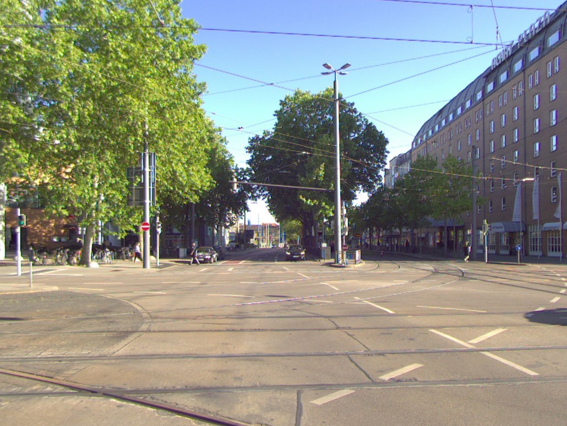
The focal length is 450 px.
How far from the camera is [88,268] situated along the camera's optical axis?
16636mm

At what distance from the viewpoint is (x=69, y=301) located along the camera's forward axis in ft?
30.6

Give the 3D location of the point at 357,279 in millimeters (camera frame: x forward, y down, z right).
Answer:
(13496, 1938, 2217)

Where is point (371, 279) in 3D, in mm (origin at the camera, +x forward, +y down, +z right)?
(13878, 1977, 2726)

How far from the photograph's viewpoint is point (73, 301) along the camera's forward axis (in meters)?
9.40

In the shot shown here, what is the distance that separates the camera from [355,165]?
68867mm

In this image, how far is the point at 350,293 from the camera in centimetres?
1066

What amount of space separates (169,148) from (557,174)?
115 feet

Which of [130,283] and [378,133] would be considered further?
[378,133]

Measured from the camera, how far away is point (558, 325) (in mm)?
7221

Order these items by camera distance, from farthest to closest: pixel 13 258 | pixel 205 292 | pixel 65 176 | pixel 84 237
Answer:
pixel 84 237
pixel 65 176
pixel 13 258
pixel 205 292

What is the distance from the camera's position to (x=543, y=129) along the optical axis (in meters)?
52.7

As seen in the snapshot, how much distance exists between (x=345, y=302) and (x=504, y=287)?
5.19 metres

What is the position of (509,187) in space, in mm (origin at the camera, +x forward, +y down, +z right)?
(60255, -3116, 29925)

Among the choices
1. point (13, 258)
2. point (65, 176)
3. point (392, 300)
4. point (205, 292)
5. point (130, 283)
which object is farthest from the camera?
point (65, 176)

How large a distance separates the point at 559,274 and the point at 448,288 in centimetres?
667

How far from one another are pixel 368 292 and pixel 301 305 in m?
2.51

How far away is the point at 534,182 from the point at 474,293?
135ft

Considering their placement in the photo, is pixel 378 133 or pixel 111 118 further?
pixel 378 133

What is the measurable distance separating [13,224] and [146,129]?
153 ft

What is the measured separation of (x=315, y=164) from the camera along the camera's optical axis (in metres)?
44.3

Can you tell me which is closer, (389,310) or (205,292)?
(389,310)

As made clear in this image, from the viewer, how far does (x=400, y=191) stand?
5593 centimetres
